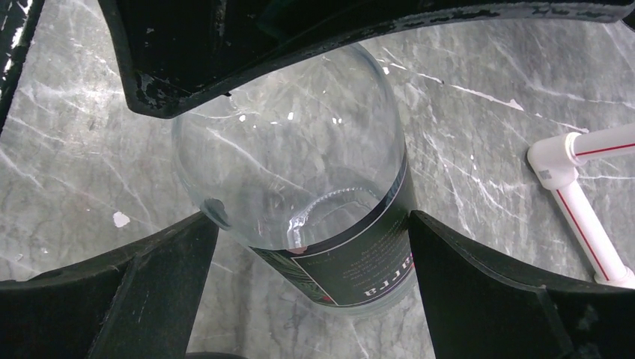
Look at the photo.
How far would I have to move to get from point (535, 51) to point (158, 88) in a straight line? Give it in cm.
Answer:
about 43.0 cm
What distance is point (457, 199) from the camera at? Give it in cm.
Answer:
about 30.9 cm
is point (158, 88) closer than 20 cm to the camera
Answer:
yes
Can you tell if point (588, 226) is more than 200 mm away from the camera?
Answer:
yes
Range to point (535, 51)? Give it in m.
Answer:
about 0.378 m
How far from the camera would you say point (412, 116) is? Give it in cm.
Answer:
about 30.3 cm
